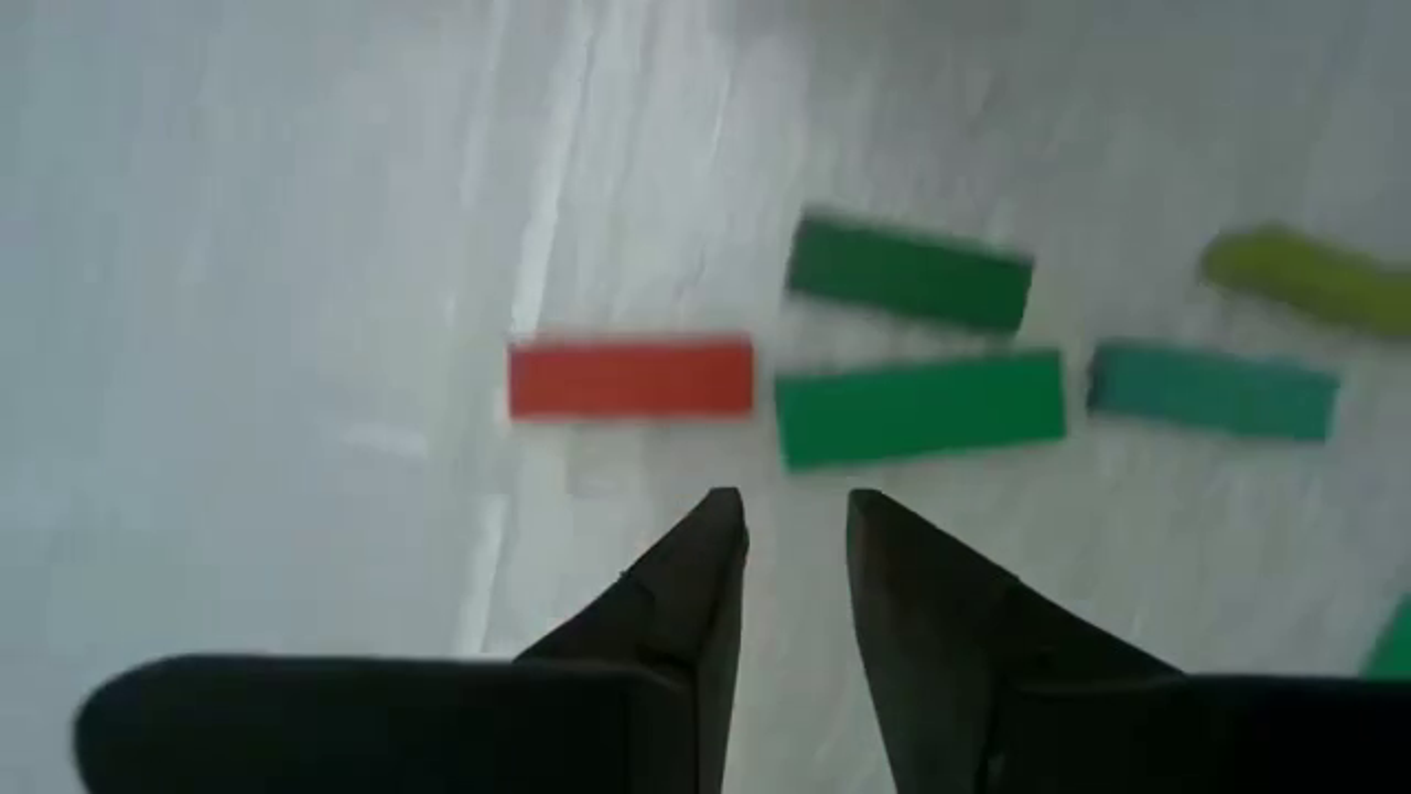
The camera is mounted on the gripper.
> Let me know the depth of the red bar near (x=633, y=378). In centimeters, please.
22.5 cm
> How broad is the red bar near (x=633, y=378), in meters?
0.026 m
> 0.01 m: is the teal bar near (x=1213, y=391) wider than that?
yes
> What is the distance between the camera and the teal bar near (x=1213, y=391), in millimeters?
231 mm
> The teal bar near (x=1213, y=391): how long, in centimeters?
7.8 cm
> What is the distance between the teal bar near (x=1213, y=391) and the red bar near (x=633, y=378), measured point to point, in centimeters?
18.8 cm
